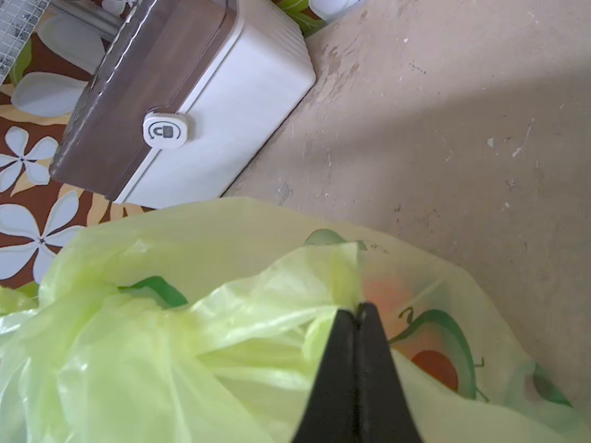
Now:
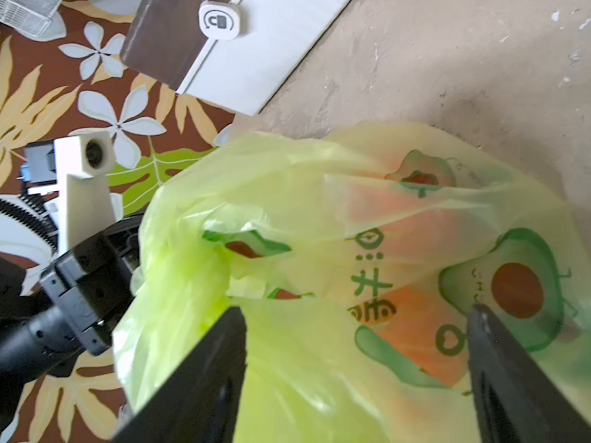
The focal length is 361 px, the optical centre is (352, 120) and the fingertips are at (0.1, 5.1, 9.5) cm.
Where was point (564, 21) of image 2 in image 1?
[498, 147]
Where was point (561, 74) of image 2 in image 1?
[502, 199]
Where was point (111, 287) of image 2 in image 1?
out of view
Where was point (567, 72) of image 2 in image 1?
[506, 197]
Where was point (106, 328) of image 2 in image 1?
out of view
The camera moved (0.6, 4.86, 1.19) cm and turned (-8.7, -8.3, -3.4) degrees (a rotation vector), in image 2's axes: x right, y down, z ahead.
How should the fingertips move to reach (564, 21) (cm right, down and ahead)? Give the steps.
In image 1: (498, 147)
Lens distortion: small, but non-square pixels can throw off triangulation
Depth ≈ 24.3 cm
Right of the camera ≈ 14.2 cm
Down from the camera ≈ -6.3 cm
Offset = (right, down, depth) − fingertips = (14.2, -6.3, 24.3) − (0.1, 5.1, 9.5) = (14.1, -11.4, 14.8) cm
Between the fingers? no
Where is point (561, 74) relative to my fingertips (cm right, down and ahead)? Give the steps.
In image 1: (502, 199)
Lens distortion: small, but non-square pixels can throw off triangulation
Depth ≈ 23.2 cm
Right of the camera ≈ 13.4 cm
Down from the camera ≈ -2.8 cm
Offset = (right, down, depth) − fingertips = (13.4, -2.8, 23.2) − (0.1, 5.1, 9.5) = (13.3, -7.9, 13.7) cm
Between the fingers? no
